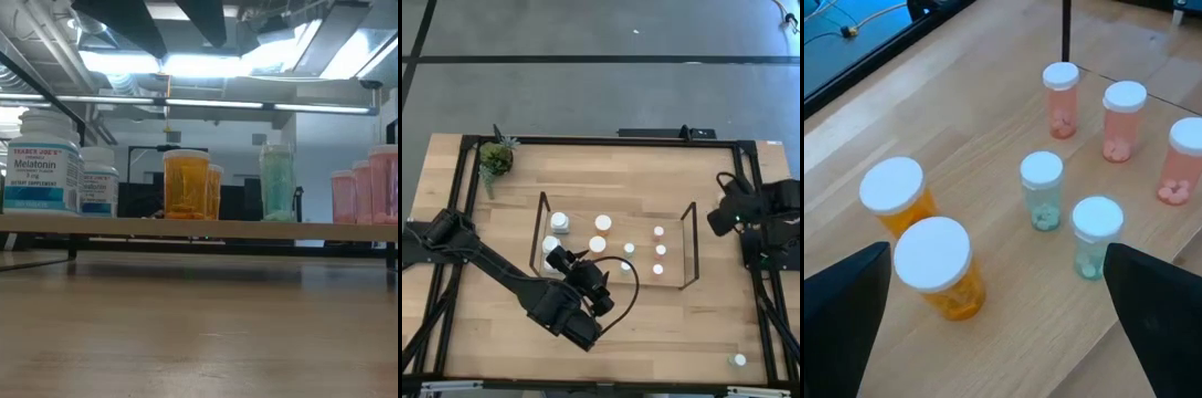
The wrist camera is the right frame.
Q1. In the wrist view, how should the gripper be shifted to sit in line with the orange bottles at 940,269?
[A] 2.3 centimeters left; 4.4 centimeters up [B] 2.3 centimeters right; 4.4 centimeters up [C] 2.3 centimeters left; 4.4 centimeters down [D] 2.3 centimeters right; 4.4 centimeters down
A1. [C] 2.3 centimeters left; 4.4 centimeters down

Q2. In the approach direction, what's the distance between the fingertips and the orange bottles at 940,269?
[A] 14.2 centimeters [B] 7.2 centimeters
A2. [B] 7.2 centimeters

